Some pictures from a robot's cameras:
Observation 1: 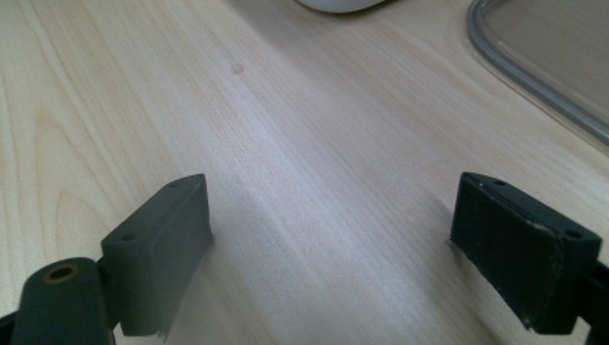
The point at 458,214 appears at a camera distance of 8.4 cm.
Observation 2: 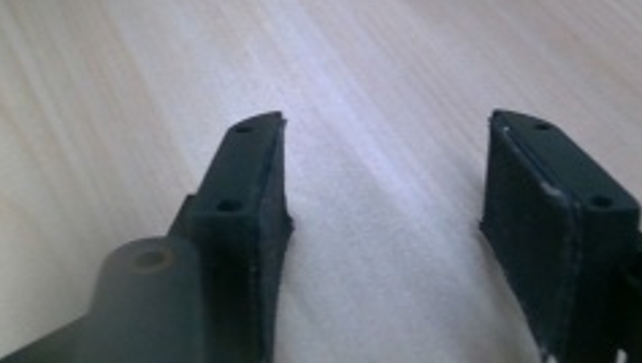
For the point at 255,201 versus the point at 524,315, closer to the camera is the point at 255,201.
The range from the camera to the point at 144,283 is 6.4 cm.
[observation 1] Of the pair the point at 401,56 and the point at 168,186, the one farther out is the point at 401,56.
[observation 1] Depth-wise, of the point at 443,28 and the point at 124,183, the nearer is the point at 124,183.
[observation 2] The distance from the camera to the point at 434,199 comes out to 11.4 cm.
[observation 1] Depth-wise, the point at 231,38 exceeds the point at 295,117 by 2.4 cm.
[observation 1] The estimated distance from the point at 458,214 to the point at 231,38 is 12.6 cm.
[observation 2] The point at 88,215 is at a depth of 11.9 cm.
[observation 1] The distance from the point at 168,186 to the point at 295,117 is 6.0 cm.
